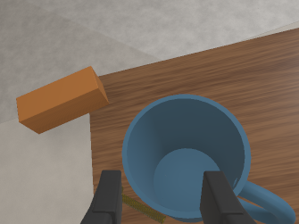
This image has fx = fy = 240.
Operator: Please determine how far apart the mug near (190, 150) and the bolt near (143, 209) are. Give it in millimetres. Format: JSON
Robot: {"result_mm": 73}
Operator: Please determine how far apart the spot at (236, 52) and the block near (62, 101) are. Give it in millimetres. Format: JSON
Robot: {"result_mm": 208}
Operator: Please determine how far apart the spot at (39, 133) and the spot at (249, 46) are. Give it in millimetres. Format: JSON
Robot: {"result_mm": 271}
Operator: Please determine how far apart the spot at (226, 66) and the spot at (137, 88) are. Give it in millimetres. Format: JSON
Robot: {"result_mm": 107}
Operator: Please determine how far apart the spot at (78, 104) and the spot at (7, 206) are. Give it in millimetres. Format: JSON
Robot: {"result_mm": 135}
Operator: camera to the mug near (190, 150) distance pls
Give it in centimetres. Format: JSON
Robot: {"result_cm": 24.9}
